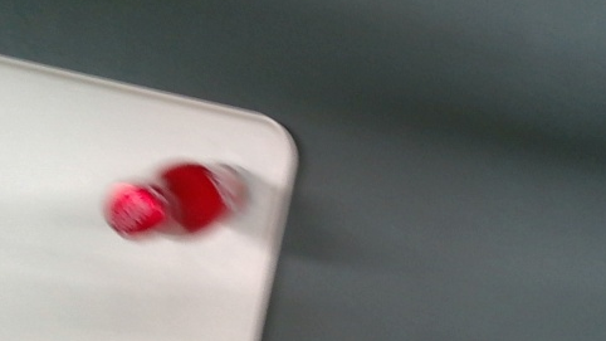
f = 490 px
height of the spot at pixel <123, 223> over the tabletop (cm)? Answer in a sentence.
Relative to the tabletop, the height of the spot at pixel <123, 223> is 17.3 centimeters.
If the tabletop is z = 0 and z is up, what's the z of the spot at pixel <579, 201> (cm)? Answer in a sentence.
Measured up from the tabletop, the spot at pixel <579, 201> is at 0.0 centimeters.
